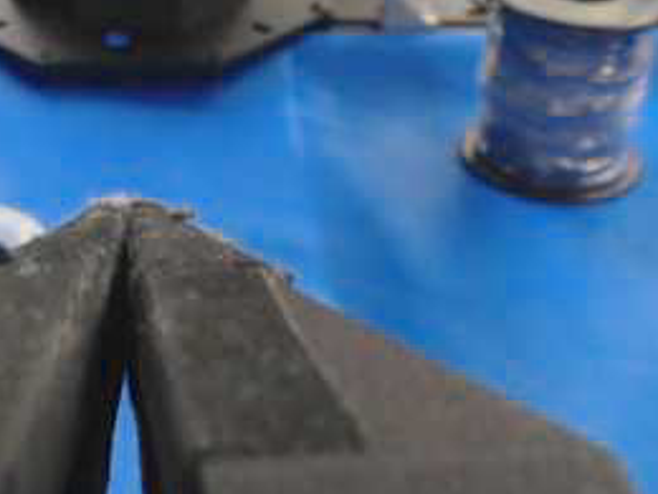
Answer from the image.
<question>depth check: pixel 69,69 beyond pixel 482,452?
Options: No | Yes</question>
<answer>Yes</answer>
<question>Let me know the depth of pixel 229,401.
Options: 105 mm | 172 mm</question>
<answer>105 mm</answer>
<question>Could you work out the distance between pixel 246,307 and pixel 307,378?</question>
<answer>17 mm</answer>
<question>For this image, determine the depth of pixel 315,361.
Options: 75 mm | 113 mm</question>
<answer>113 mm</answer>
